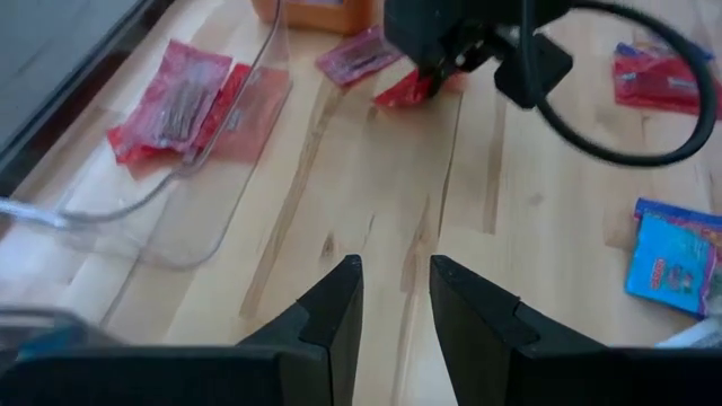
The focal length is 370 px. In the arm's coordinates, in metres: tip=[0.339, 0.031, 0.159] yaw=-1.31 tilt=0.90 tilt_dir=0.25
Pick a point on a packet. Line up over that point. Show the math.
Packet: pixel (675, 255)
Where the gripper would land: (375, 360)
Offset right in the picture ≈ 0.222 m
Offset up in the picture ≈ 0.069 m
Picture right, in the arm's axes = (cos(yaw), sin(yaw)) = (cos(-1.31), sin(-1.31)) = (0.258, -0.966)
Picture up, in the arm's axes = (-sin(yaw), cos(yaw)) = (0.966, 0.258)
Move = offset right × picture right + offset up × picture up = 0.222 × (0.258, -0.966) + 0.069 × (0.966, 0.258) = (0.124, -0.197) m
Target = tip + move = (0.339, 0.031) + (0.124, -0.197) = (0.463, -0.166) m
Distance to move = √(0.124² + (-0.197)²) = 0.233 m
Already lined up (within 0.02 m)? 0.233 ≥ 0.02, so no
